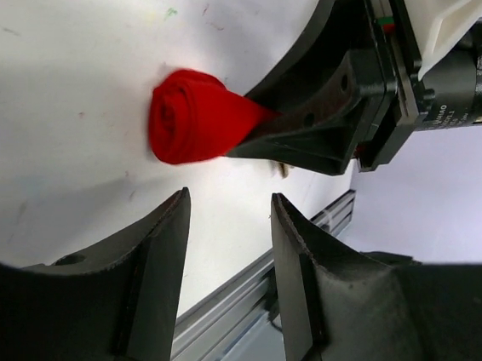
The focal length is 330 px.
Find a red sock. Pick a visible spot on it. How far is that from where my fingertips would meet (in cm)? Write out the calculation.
Where the fingertips would meet: at (229, 198), depth ≈ 14.9 cm
Red sock: at (199, 120), depth ≈ 17.0 cm
Ahead = object depth − fingertip depth = 17.0 − 14.9 = 2.1 cm
Right of the fingertips ≈ -1.6 cm
Down from the fingertips ≈ -3.7 cm
Distance = √(ahead² + right² + down²) = √(2.1² + (-1.6)² + (-3.7)²) = 4.5 cm
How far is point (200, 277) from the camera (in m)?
0.270
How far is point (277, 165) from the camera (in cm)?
34.9
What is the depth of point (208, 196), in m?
0.256
